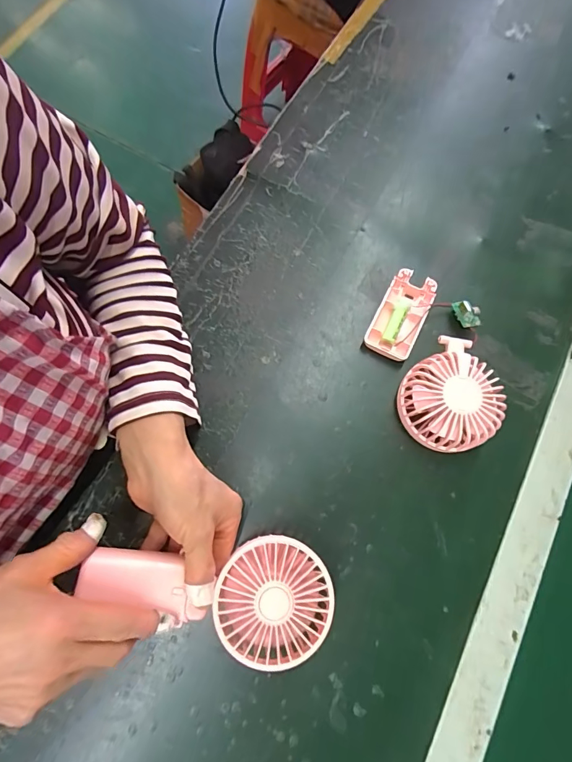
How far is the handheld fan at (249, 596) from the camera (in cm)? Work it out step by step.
Opposite edges: (99, 547), (325, 639)
Physical size ≈ 18.1 cm
Size in pixels = √((325 − 99)² + (639 − 547)²) = 244 px
Focal length ≈ 410 px
Distance from the camera = focal length × physical size / size in pixels = 410 × 18.1 / 244 = 30.4 cm
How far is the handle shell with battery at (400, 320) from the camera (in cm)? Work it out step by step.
Opposite edges: (428, 277), (389, 359)
Physical size ≈ 9.0 cm
Size in pixels = √((428 − 389)² + (359 − 277)²) = 91 px
Distance from the camera = focal length × physical size / size in pixels = 410 × 9.0 / 91 = 40.5 cm
